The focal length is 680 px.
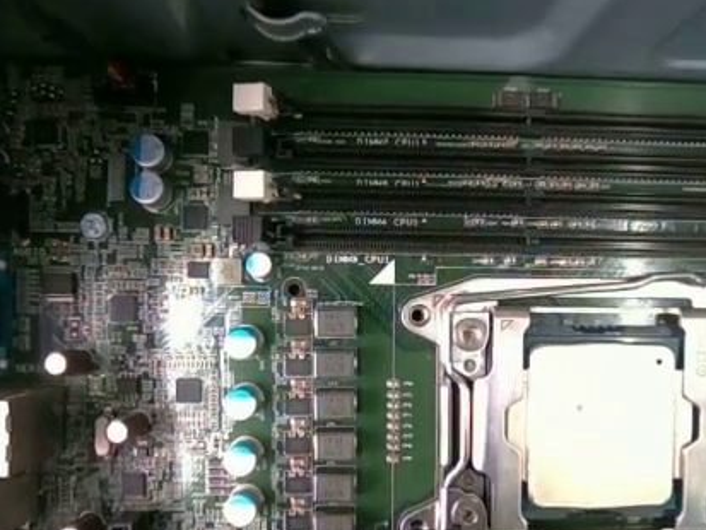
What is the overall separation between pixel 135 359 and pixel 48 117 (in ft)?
0.22

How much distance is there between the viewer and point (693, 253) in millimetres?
177

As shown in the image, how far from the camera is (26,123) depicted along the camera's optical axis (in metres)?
0.18

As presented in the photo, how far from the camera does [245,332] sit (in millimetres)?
170

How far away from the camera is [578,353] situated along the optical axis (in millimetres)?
170

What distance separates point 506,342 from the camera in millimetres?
171

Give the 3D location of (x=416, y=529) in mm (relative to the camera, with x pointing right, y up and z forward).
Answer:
(17, -69, 171)

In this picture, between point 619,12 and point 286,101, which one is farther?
point 286,101

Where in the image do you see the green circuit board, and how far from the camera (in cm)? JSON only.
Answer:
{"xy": [341, 474], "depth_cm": 16.9}

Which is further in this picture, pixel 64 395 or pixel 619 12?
pixel 64 395

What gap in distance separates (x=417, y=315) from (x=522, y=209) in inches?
1.55

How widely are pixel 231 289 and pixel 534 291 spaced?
0.08 metres

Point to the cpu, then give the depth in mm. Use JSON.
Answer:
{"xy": [602, 421], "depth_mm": 168}

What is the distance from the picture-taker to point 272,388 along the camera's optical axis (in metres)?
0.18

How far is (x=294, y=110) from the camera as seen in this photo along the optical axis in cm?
17.7

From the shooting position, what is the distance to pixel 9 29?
16.0cm

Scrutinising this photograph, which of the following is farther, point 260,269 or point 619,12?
point 260,269

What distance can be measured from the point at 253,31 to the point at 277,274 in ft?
0.19

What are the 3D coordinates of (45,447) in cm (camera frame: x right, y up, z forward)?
(-7.7, -4.6, 17.2)
